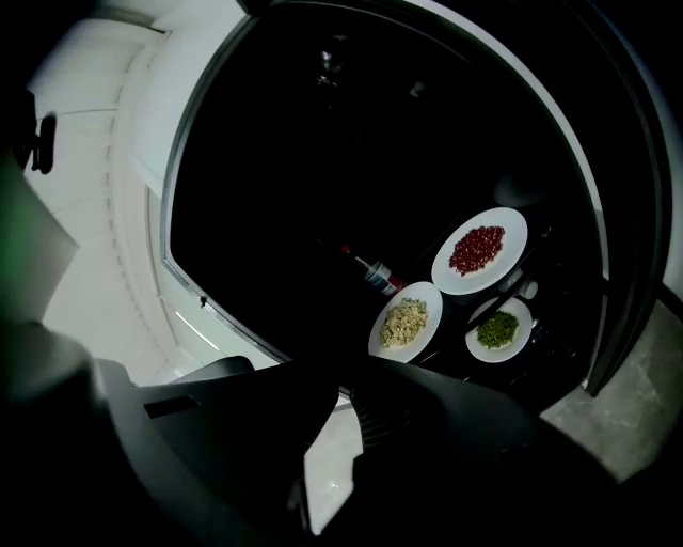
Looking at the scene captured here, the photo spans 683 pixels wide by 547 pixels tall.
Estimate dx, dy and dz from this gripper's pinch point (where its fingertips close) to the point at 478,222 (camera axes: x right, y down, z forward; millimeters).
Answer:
(216, -132, 94)

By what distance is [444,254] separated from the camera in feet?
0.80

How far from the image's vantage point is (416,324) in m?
0.21

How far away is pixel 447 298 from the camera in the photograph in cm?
19.4

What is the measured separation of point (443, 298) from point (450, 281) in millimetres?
26

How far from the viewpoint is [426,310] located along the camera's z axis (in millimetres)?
209

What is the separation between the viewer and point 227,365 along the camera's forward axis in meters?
0.08

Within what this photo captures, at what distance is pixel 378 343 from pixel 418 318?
0.281 feet

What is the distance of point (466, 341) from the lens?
0.974ft

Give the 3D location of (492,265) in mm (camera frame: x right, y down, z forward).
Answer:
(173, -10, 148)

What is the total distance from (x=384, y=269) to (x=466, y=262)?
20.9 cm

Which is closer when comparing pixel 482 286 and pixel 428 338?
pixel 482 286

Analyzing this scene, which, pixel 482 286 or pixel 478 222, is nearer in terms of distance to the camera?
pixel 482 286

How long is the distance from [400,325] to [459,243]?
15.9 centimetres

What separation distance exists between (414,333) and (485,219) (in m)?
0.20

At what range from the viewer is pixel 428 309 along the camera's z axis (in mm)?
208

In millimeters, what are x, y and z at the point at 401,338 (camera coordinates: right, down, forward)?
(84, 92, 216)

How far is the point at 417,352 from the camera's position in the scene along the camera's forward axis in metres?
0.18

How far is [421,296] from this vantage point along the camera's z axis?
9.35 inches

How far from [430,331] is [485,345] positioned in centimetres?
21.6

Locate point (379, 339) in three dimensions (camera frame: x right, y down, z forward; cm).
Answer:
(6.2, 11.2, 26.3)

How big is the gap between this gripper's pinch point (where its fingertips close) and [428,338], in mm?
133
